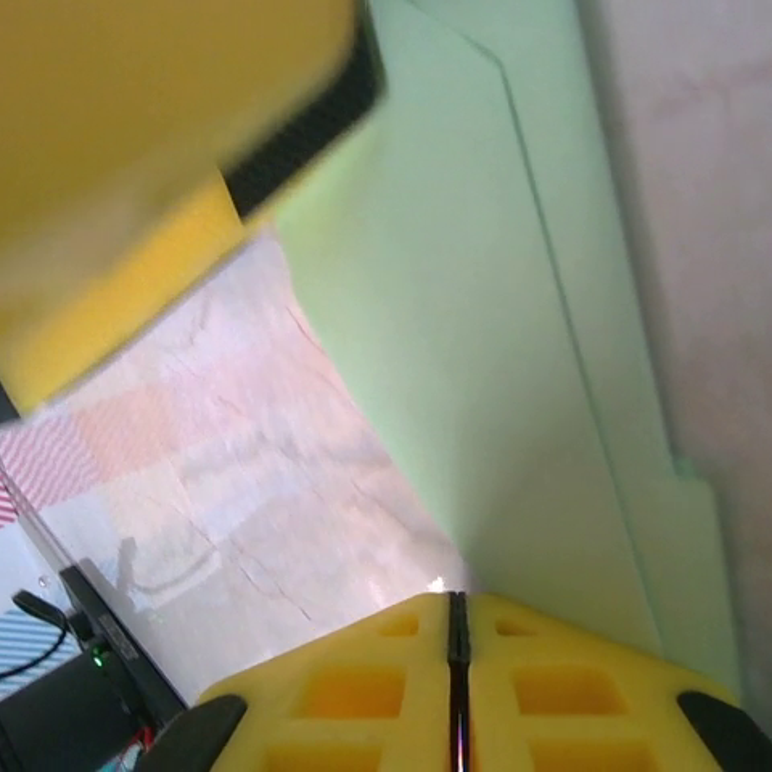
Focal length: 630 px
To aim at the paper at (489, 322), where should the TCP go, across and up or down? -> Right 0.00 m; up 0.05 m
